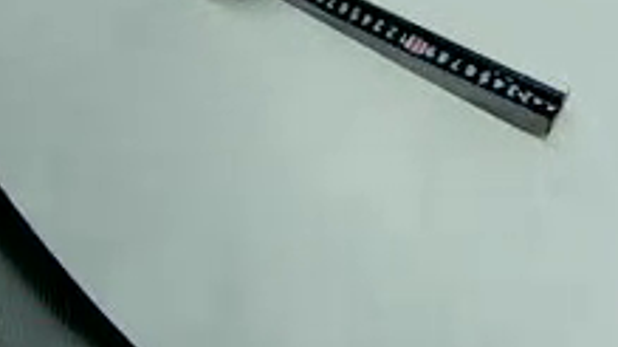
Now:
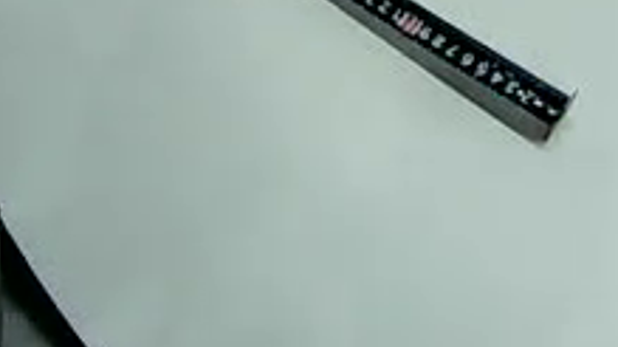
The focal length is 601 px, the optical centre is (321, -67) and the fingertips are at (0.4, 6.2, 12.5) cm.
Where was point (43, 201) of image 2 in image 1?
[89, 236]
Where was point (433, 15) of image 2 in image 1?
[435, 35]
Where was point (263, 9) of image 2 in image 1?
[278, 46]
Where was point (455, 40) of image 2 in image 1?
[458, 55]
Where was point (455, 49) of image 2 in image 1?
[459, 62]
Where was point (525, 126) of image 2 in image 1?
[529, 125]
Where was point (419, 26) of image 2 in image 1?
[424, 46]
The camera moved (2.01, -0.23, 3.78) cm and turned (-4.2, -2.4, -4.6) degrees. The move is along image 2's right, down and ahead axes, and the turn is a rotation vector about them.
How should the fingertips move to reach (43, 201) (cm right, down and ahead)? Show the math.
Match in image 1: (89, 236)
Lens distortion: too large to triangulate
Estimated depth ≈ 29.0 cm
Right of the camera ≈ -15.7 cm
Down from the camera ≈ 15.2 cm
Offset = (right, down, depth) − fingertips = (-15.7, 15.2, 29.0) − (0.4, 6.2, 12.5) = (-16.1, 9.0, 16.5) cm
Is that point where the fingertips would close? no
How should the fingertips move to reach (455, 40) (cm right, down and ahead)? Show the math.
Match in image 1: (458, 55)
Lens distortion: small
With the camera's turn undone = (458, 55) rotated by (4.2, 2.4, 4.6) degrees = (474, 22)
Parallax in x = 474 − 455 = 19 px
Pixels from centre = 474 − 321 = 153 px
Depth = (focal length × move right − pixels from centre × move ahead) / parallax = (601 × 2.01 − 153 × 3.78) / 19 = (1208.01 − 578.34) / 19 = 629.67 / 19 = 33.1 cm
Right of the camera ≈ 7.7 cm
Down from the camera ≈ 6.1 cm
Offset = (right, down, depth) − fingertips = (7.7, 6.1, 33.1) − (0.4, 6.2, 12.5) = (7.3, -0.1, 20.6) cm
Is that point where the fingertips would close? no
